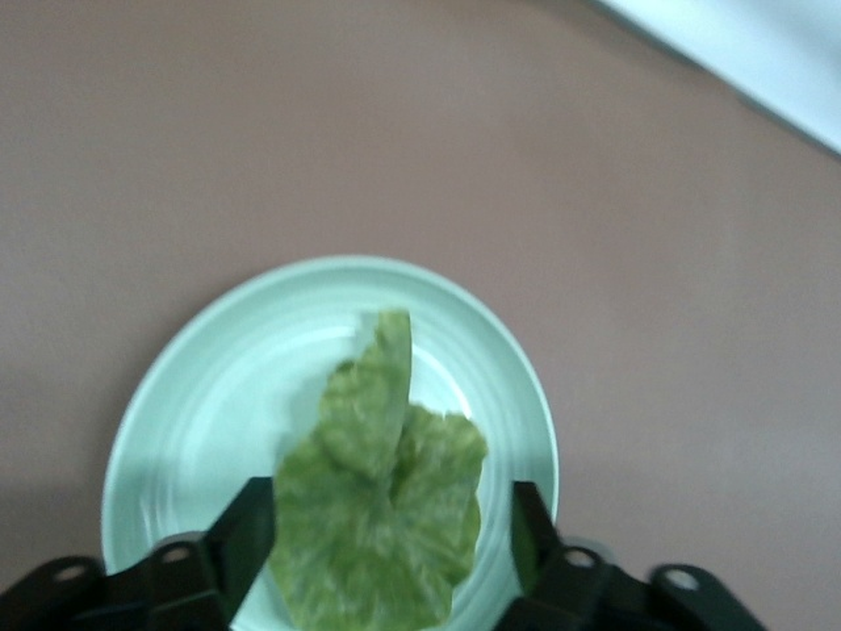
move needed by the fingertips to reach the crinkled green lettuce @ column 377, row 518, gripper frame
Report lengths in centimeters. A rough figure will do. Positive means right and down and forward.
[-1, +2, +4]
